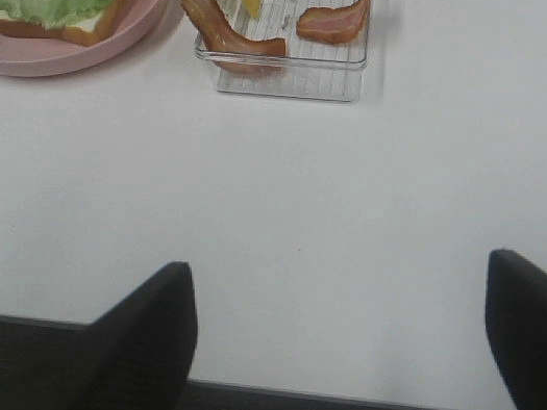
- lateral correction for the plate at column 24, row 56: left
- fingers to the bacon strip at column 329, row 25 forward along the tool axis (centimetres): 37
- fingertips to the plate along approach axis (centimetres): 35
